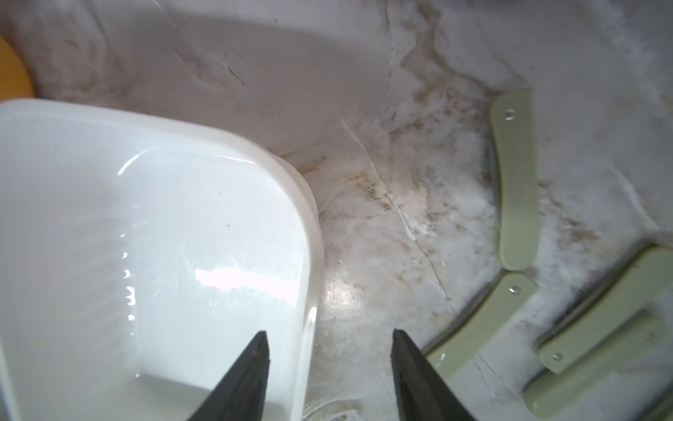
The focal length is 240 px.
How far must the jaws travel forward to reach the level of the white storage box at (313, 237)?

1.5cm

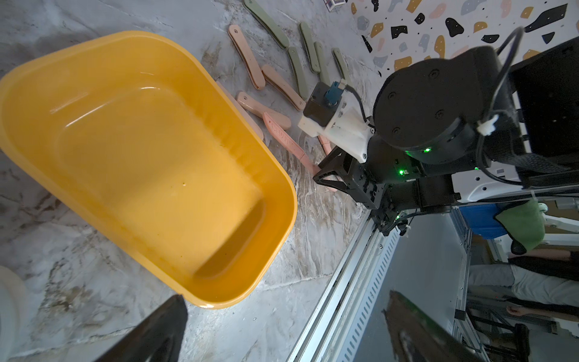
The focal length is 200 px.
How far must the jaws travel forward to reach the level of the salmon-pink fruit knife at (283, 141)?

24.9cm

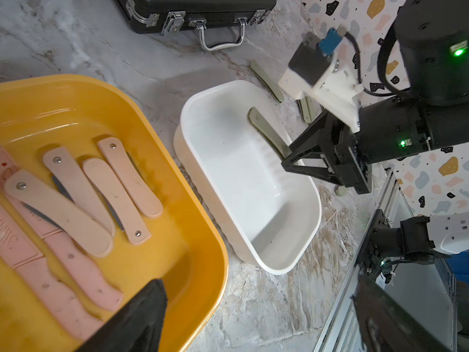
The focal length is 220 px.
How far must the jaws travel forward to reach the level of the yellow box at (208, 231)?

11.8cm

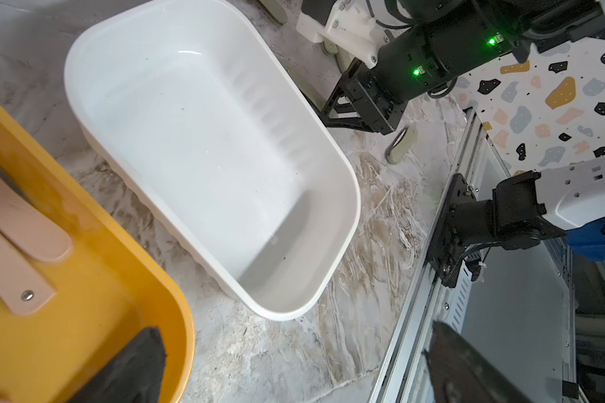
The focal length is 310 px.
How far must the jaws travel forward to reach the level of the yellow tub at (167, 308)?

7.5cm

